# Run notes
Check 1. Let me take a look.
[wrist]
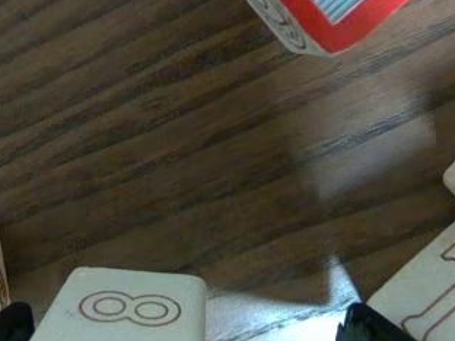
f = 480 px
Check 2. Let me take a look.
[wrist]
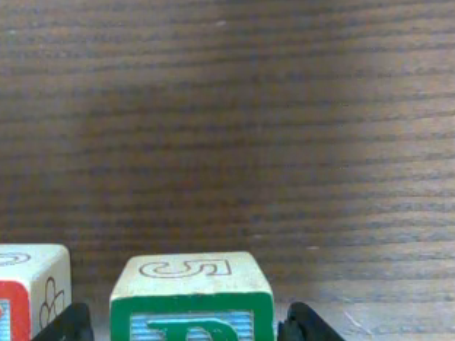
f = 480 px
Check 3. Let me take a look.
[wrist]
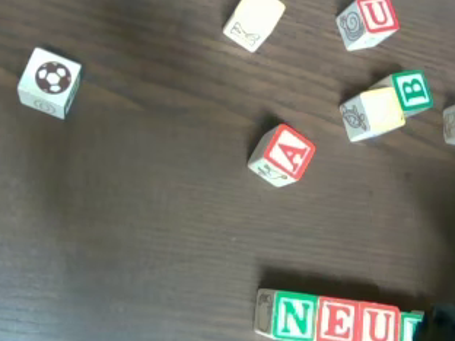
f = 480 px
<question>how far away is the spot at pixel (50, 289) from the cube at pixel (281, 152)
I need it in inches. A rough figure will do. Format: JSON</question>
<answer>{"answer_in": 7}</answer>
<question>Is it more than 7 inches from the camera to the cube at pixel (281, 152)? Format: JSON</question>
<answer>{"answer": true}</answer>
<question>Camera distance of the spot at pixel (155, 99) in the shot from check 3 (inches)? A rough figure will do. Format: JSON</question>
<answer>{"answer_in": 13}</answer>
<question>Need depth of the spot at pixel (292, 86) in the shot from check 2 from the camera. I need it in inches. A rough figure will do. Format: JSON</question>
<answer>{"answer_in": 4}</answer>
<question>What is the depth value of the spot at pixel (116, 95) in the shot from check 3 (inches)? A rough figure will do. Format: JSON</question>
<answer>{"answer_in": 13}</answer>
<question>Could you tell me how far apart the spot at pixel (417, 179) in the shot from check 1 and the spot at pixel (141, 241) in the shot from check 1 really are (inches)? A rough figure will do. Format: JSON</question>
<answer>{"answer_in": 2}</answer>
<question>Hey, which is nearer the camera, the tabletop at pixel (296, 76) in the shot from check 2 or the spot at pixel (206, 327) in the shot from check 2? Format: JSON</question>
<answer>{"answer": "spot at pixel (206, 327) in the shot from check 2"}</answer>
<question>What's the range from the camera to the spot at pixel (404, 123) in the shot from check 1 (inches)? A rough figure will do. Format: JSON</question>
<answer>{"answer_in": 4}</answer>
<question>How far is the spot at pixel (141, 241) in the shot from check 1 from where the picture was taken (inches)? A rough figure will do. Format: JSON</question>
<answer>{"answer_in": 4}</answer>
